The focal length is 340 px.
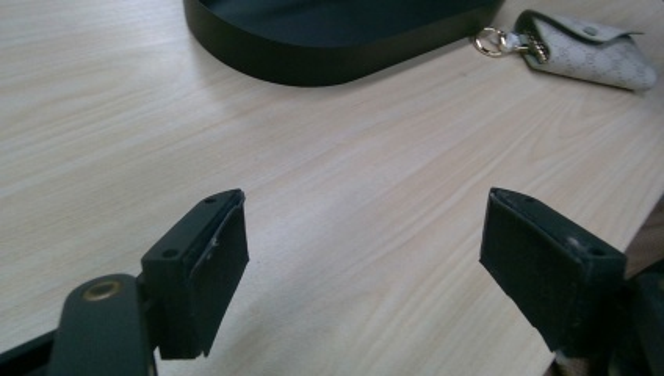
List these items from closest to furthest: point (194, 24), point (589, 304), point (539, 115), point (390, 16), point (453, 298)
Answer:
1. point (589, 304)
2. point (453, 298)
3. point (194, 24)
4. point (539, 115)
5. point (390, 16)

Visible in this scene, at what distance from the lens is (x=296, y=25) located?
244mm

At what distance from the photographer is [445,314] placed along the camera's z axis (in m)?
0.155

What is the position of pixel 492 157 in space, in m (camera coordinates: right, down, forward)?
(0.101, -0.020, 0.214)

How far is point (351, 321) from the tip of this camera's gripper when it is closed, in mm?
59

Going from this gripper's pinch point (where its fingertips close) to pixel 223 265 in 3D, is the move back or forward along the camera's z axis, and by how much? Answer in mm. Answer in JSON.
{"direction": "back", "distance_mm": 31}

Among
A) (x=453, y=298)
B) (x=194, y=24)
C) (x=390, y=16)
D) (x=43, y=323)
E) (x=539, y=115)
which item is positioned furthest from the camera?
(x=390, y=16)

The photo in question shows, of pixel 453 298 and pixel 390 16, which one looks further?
pixel 390 16

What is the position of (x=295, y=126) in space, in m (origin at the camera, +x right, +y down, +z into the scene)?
(-0.021, -0.036, 0.196)

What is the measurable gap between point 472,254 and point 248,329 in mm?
115

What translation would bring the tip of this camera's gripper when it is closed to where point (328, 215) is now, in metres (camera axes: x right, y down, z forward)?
(-0.012, 0.006, 0.056)

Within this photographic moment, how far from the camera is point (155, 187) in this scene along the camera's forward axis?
0.521 feet

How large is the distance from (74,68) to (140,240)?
0.114m

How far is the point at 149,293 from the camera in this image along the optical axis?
6.6cm

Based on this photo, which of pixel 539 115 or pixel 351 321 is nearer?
pixel 351 321

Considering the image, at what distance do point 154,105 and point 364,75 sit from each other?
13.0 cm

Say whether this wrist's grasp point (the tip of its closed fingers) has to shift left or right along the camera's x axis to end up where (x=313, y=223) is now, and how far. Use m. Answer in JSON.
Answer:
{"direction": "left", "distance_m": 0.018}

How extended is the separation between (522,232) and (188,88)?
18.4 centimetres

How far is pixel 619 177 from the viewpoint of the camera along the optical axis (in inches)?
9.01

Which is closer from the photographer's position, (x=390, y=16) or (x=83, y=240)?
(x=83, y=240)

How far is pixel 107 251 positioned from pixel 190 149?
6.0cm

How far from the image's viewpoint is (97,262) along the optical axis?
0.137m

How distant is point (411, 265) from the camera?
6.48 inches

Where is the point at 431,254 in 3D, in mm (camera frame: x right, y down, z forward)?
(50, 33, 170)

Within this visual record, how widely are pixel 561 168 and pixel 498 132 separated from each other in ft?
0.151

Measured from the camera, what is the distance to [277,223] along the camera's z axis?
0.162 m

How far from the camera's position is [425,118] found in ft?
0.726
